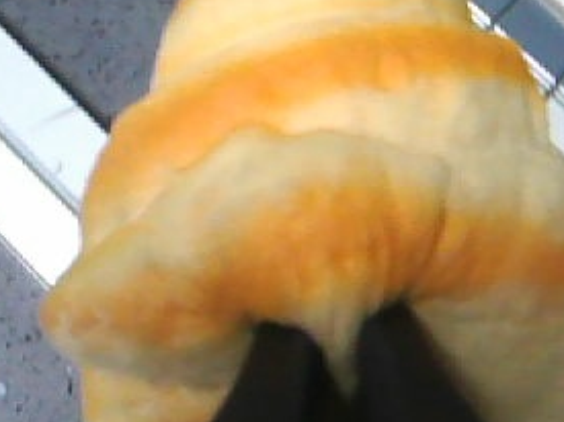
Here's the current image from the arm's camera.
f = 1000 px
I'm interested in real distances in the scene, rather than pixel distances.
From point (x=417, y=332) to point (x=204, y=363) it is 1.0 inches.
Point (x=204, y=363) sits 4.6 inches from the camera.
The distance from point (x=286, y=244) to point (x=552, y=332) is 1.6 inches.
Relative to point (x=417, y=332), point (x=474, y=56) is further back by 0.8 inches.
